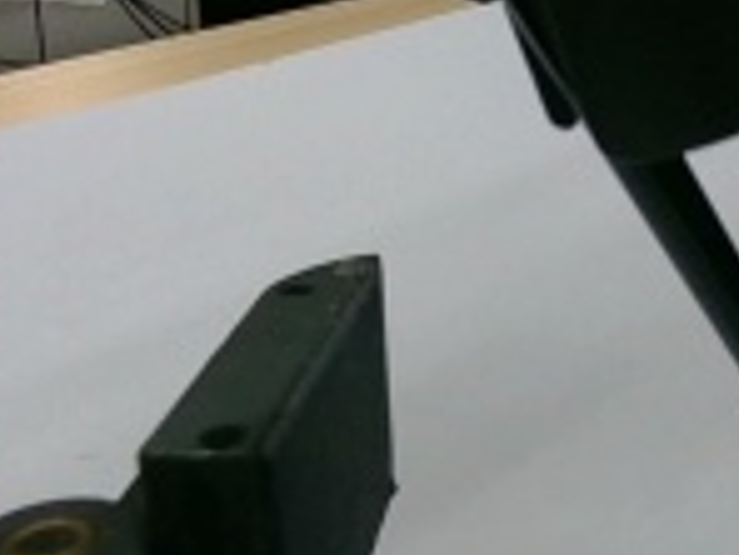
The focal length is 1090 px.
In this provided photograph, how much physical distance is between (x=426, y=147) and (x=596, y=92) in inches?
13.56

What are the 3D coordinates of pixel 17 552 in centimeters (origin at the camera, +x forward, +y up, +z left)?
(7.5, -1.8, 2.2)

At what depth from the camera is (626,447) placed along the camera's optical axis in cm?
27.2

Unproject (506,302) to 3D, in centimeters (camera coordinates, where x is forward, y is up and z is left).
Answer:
(33.0, -0.8, -4.2)

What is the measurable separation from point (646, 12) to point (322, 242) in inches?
11.31

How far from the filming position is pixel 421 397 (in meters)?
0.290

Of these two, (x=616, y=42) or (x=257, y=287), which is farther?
(x=257, y=287)

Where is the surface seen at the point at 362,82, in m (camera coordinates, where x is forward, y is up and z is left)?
(0.471, 0.083, 0.001)

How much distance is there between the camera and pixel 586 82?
0.253 ft

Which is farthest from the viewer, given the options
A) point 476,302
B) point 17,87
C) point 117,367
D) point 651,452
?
point 17,87

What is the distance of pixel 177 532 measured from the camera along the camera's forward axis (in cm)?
7.9

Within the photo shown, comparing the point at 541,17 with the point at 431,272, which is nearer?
the point at 541,17

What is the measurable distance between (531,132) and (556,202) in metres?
0.060

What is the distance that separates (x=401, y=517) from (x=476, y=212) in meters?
0.150

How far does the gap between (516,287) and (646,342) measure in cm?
4.7

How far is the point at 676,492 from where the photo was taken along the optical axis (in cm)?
25.7

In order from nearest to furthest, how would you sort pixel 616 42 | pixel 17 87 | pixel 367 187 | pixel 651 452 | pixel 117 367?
pixel 616 42 < pixel 651 452 < pixel 117 367 < pixel 367 187 < pixel 17 87

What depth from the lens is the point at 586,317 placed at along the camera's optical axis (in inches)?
12.70

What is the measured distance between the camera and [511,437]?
0.275 meters

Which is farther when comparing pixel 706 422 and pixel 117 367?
pixel 117 367

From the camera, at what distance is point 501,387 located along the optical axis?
293 millimetres

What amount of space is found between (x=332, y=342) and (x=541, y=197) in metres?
0.305

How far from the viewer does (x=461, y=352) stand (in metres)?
0.308
